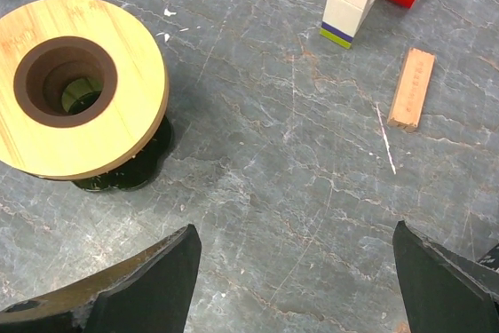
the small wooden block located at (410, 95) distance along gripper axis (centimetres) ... 20
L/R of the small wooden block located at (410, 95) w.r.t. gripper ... right
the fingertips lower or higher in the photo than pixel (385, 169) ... lower
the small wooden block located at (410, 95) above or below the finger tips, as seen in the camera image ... above
